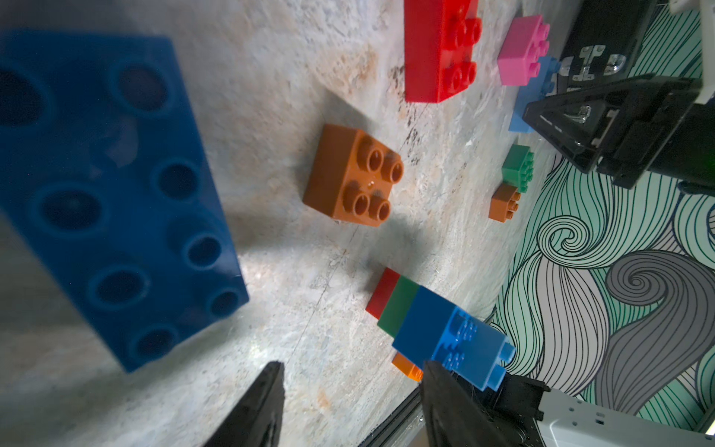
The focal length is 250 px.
What's the distance between the brown brick located at (351, 175) and the dark blue brick located at (96, 192)? Reply in plain English.
About 6.8 centimeters, straight-line.
How wide is the brown brick located at (351, 175), so I know how far to open the claw? Reply in plain English.
Around 3.6 centimeters across.
distance camera the brown brick located at (351, 175)
Reply in plain English.
Depth: 9.4 centimeters.
How far is the dark blue brick located at (96, 192) from where the picture was taken? Reply in plain English.
It's about 4.4 centimeters away.
